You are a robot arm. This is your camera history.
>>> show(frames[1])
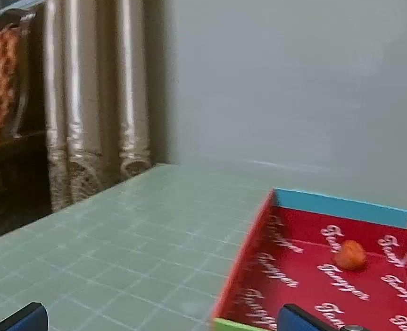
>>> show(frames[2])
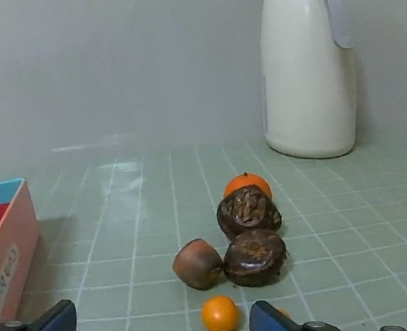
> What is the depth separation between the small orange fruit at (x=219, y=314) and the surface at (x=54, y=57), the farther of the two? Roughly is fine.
Roughly 12 inches
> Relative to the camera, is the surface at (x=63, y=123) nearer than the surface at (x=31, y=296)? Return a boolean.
False
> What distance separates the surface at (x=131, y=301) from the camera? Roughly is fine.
Roughly 8 inches
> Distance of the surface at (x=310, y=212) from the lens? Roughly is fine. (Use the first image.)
Roughly 14 inches
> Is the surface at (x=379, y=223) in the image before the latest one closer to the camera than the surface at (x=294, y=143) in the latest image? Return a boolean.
True
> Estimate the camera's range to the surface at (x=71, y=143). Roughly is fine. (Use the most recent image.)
Roughly 21 inches
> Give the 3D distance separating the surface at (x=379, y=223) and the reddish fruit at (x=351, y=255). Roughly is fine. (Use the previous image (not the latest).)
Roughly 2 inches
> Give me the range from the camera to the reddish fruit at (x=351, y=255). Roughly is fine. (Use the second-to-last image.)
Roughly 12 inches
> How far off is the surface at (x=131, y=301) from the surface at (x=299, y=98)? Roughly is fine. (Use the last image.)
Roughly 12 inches
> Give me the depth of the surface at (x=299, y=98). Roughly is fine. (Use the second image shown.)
Roughly 16 inches
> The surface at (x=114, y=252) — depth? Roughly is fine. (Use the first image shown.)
Roughly 13 inches
